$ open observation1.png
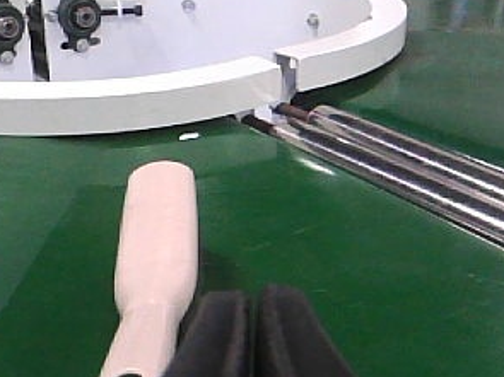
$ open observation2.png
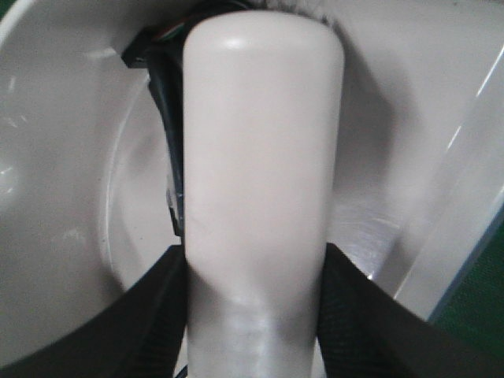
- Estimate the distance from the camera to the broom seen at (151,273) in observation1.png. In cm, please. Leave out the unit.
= 37.1
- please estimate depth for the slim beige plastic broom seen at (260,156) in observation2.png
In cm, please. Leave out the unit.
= 9.6
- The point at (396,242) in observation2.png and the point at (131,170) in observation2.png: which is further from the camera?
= point at (131,170) in observation2.png
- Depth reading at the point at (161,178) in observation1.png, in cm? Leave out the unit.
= 46.1
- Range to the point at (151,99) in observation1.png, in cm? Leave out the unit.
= 66.8
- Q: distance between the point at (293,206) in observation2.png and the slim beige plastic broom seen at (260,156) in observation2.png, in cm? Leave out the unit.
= 1.5
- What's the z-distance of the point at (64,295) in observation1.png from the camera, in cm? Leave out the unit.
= 46.5
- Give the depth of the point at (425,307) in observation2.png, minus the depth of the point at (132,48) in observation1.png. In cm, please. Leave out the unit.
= -104.4
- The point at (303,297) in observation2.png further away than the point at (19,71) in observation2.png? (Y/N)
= N
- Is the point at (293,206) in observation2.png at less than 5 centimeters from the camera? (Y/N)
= N
